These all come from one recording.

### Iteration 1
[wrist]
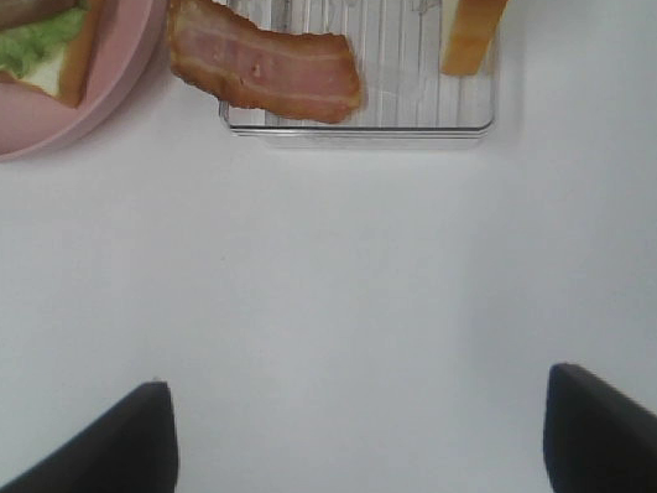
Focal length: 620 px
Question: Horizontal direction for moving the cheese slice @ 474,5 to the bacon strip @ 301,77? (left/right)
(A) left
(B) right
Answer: (A) left


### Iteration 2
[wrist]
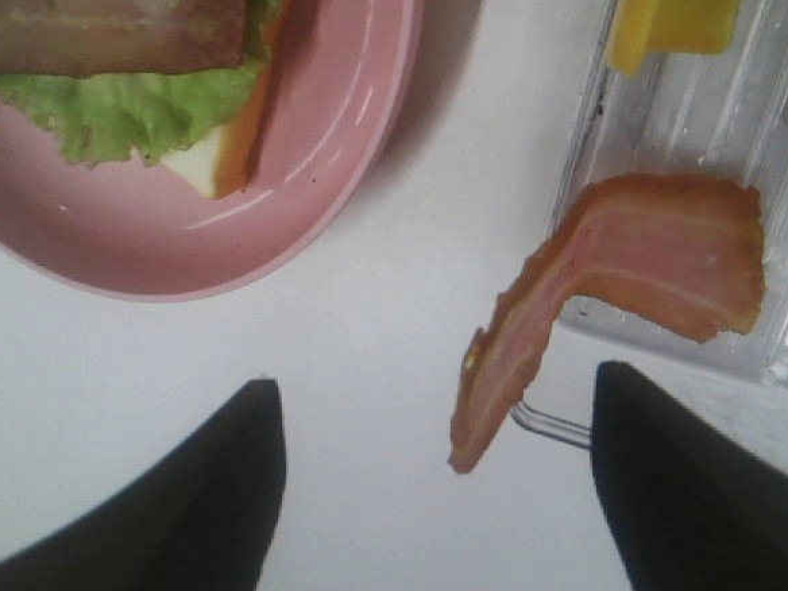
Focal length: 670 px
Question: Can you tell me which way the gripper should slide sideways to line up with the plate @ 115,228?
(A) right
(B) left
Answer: (B) left

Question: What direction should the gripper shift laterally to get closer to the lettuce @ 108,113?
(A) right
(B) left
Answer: (B) left

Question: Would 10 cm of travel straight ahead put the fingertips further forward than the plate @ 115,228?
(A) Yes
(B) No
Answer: (B) No

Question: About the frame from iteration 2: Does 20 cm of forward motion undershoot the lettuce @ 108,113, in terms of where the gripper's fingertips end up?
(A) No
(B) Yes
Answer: (A) No

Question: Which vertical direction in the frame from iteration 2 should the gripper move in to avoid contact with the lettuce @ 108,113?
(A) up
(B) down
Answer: (B) down

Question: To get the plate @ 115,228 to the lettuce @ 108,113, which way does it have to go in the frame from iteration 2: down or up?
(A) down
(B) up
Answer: (B) up

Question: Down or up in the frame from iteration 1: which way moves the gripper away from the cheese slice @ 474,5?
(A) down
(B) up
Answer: (A) down

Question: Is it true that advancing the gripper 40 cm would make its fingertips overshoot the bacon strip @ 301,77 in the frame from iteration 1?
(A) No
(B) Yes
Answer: (B) Yes

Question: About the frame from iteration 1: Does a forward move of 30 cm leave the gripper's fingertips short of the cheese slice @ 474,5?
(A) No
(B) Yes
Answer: (A) No

